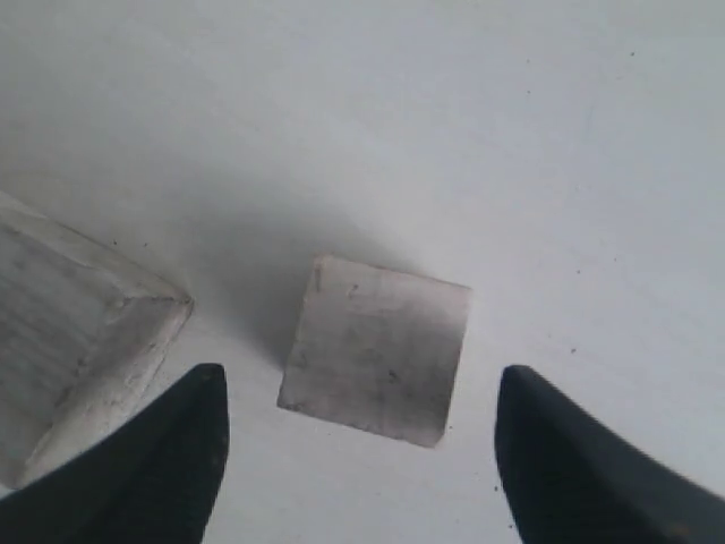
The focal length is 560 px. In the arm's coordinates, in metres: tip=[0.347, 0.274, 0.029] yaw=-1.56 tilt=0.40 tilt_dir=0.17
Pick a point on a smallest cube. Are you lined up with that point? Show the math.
Smallest cube: at (378, 340)
Going straight down, the gripper lands at: (369, 394)
Gap right in the image ≈ 0.002 m
Gap up in the image ≈ 0.012 m
Image right, in the arm's axes = (cos(yaw), sin(yaw)) = (cos(-1.56), sin(-1.56)) = (0.011, -1.000)
Image up, in the arm's axes = (-sin(yaw), cos(yaw)) = (1.000, 0.011)
Move = gap right * image right + gap up * image up = 0.002 * (0.011, -1.000) + 0.012 * (1.000, 0.011) = (0.012, -0.002) m
New position = tip + move = (0.347, 0.274) + (0.012, -0.002) = (0.359, 0.272) m
Distance to move = sqrt(0.012^2 + (-0.002)^2) = 0.012 m
Lined up (within 0.02 m)? 0.012 < 0.02, so yes
